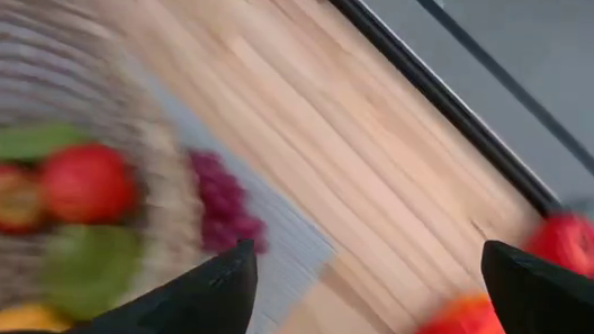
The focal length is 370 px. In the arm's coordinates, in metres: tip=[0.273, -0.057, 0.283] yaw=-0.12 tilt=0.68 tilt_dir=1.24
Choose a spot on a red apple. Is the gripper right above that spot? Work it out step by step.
Red apple: pixel (12, 201)
Where the gripper would land: (304, 291)
Error right in the image ≈ -0.263 m
Error up in the image ≈ 0.071 m
Image right, in the arm's axes = (cos(yaw), sin(yaw)) = (cos(-0.12), sin(-0.12)) = (0.993, -0.120)
Image up, in the arm's axes = (-sin(yaw), cos(yaw)) = (0.120, 0.993)
Move = error right × image right + error up × image up = -0.263 × (0.993, -0.120) + 0.071 × (0.120, 0.993) = (-0.253, 0.102) m
Goal = tip + move = (0.273, -0.057) + (-0.253, 0.102) = (0.020, 0.045) m
Distance to move = √((-0.253)² + 0.102²) = 0.273 m
Lined up (within 0.02 m)? 0.273 ≥ 0.02, so no
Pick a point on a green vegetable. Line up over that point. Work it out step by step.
Green vegetable: pixel (92, 251)
Where the gripper would land: (304, 291)
Error right in the image ≈ -0.189 m
Error up in the image ≈ 0.029 m
Image right, in the arm's axes = (cos(yaw), sin(yaw)) = (cos(-0.12), sin(-0.12)) = (0.993, -0.120)
Image up, in the arm's axes = (-sin(yaw), cos(yaw)) = (0.120, 0.993)
Move = error right × image right + error up × image up = -0.189 × (0.993, -0.120) + 0.029 × (0.120, 0.993) = (-0.184, 0.051) m
Goal = tip + move = (0.273, -0.057) + (-0.184, 0.051) = (0.089, -0.006) m
Distance to move = √((-0.184)² + 0.051²) = 0.191 m
Lined up to begin with (within 0.02 m)? 0.191 ≥ 0.02, so no
